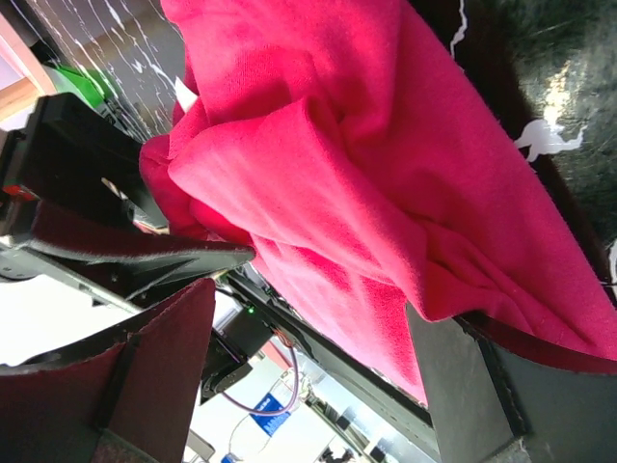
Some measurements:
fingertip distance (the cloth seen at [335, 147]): 2.6 in
